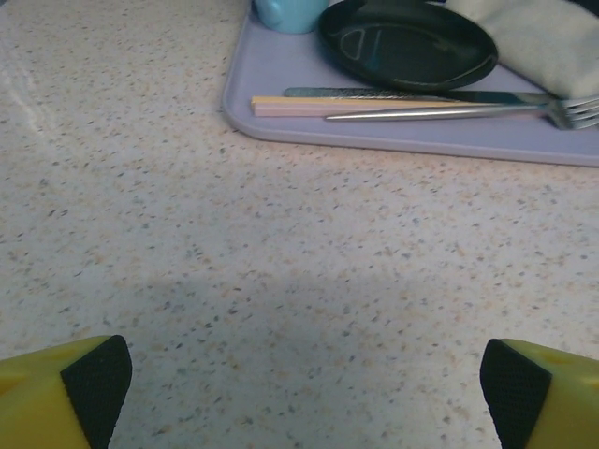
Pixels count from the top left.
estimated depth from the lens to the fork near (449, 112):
259 mm.
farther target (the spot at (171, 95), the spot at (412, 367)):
The spot at (171, 95).
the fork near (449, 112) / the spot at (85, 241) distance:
246 mm.
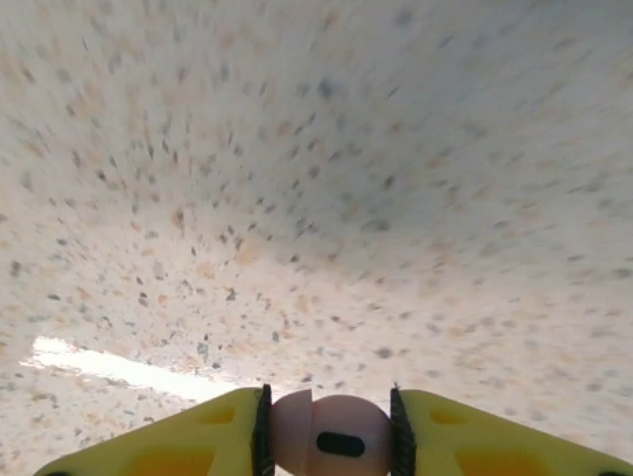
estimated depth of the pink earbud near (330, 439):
84 mm.
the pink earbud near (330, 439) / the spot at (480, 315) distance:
80 mm.
